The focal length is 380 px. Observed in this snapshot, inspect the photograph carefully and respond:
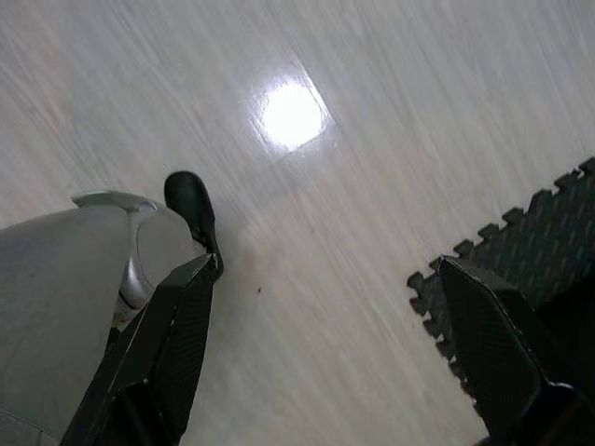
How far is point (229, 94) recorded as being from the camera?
0.582 metres

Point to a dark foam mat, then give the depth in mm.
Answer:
[536,242], 619 mm

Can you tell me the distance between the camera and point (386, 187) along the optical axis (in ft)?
2.056

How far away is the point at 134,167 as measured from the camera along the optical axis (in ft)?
1.896

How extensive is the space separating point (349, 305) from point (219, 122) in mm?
369

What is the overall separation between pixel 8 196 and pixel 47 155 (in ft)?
0.274

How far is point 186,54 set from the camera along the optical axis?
1.859 ft

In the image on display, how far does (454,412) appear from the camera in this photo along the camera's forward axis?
68.1 cm

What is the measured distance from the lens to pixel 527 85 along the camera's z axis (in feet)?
2.037

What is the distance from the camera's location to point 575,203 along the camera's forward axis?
614 mm

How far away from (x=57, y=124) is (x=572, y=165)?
83.0 centimetres

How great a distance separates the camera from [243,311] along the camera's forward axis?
628 mm

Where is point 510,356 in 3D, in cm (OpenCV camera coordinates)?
(4.3, 2.7, 7.6)

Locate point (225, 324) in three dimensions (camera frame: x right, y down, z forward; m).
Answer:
(-0.120, 0.168, 0.628)

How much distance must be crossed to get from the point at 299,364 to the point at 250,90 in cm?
46.0
